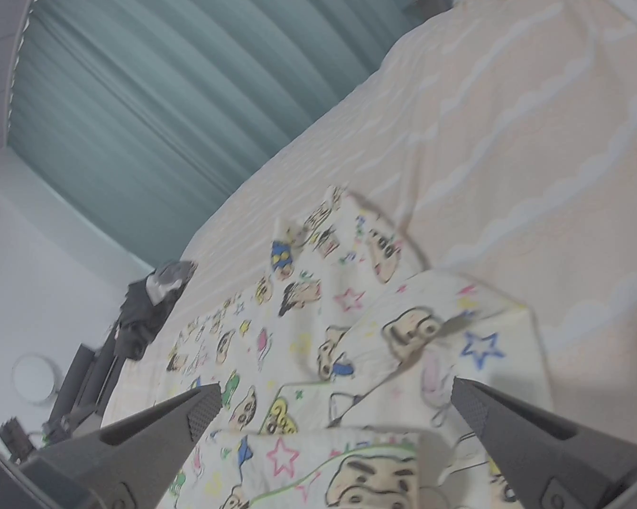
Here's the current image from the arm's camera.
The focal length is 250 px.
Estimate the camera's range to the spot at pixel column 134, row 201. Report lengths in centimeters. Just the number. 187.0
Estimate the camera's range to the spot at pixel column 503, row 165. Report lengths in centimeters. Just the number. 15.2
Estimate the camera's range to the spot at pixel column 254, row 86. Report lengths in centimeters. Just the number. 124.4
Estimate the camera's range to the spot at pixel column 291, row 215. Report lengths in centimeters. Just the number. 46.7
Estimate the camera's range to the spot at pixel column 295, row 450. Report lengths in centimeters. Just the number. 14.3
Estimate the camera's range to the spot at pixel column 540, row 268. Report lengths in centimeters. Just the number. 11.0
